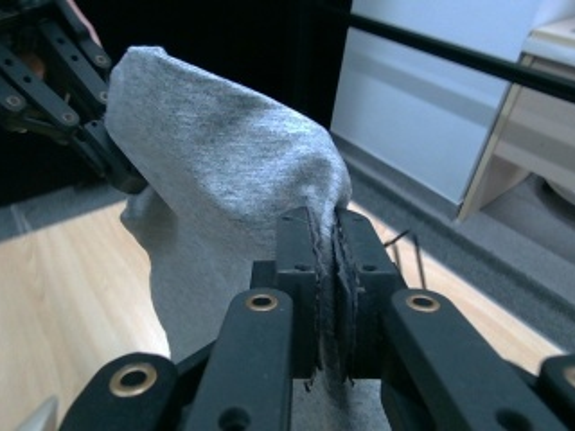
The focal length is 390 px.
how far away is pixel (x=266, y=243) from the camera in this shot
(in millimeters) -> 119
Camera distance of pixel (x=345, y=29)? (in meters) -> 1.488
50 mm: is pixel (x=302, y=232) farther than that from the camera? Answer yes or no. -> Yes.
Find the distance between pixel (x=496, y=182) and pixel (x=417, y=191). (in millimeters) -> 313
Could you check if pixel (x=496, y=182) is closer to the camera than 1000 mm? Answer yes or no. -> No.
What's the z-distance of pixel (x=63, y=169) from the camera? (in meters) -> 1.519
